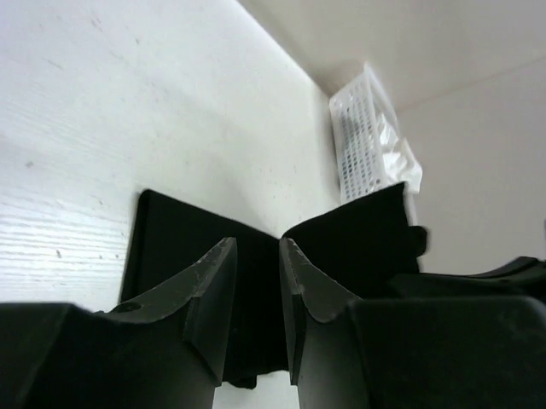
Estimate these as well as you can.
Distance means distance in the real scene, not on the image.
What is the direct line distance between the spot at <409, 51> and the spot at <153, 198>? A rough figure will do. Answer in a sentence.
The spot at <409, 51> and the spot at <153, 198> are 63 cm apart.

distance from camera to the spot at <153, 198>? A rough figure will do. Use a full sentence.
The camera's distance to the spot at <153, 198> comes out to 30 cm.

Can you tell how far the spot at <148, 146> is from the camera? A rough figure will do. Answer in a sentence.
The image puts the spot at <148, 146> at a depth of 31 cm.

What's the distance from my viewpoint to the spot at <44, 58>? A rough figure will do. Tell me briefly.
The spot at <44, 58> is at a depth of 25 cm.

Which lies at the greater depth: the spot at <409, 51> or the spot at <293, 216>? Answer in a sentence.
Comparing how far the spot at <409, 51> and the spot at <293, 216> are from the camera, the farther is the spot at <409, 51>.

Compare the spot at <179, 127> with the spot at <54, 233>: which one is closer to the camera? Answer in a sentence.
Between the spot at <179, 127> and the spot at <54, 233>, the one more in the foreground is the spot at <54, 233>.

